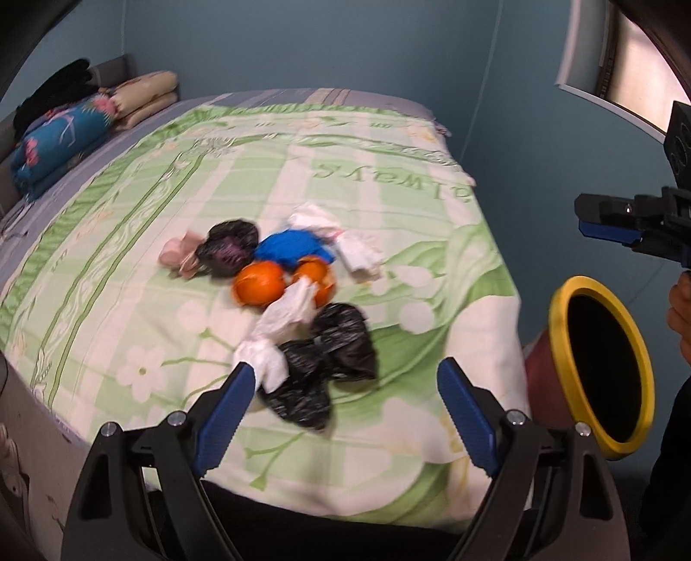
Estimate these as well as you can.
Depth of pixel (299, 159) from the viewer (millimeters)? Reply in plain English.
518 mm or so.
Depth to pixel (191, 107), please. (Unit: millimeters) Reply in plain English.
Somewhere near 1082 mm.
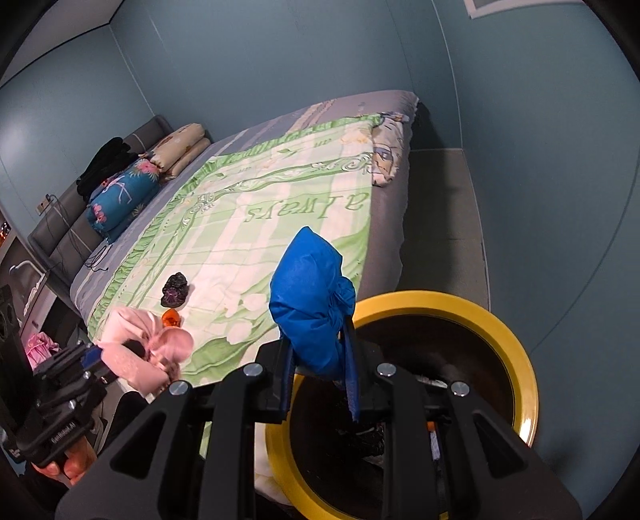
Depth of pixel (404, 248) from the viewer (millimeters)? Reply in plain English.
997 mm or so.
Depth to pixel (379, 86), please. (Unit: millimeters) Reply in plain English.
Somewhere near 1252 mm.
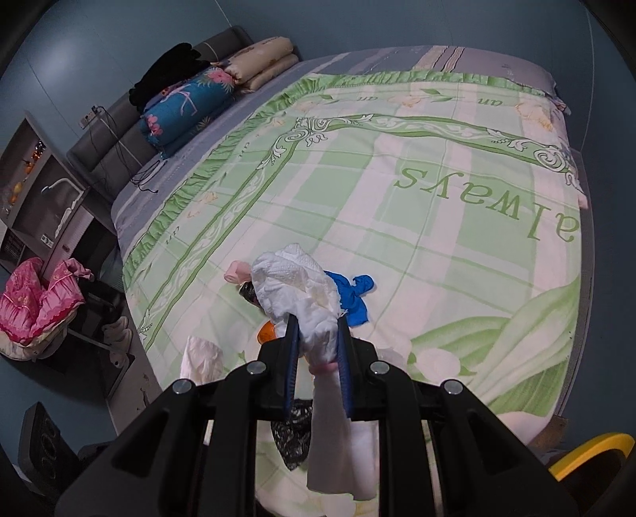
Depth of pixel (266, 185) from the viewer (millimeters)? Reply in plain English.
550 mm or so.
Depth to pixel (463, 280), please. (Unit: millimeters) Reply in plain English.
Somewhere near 266 mm.
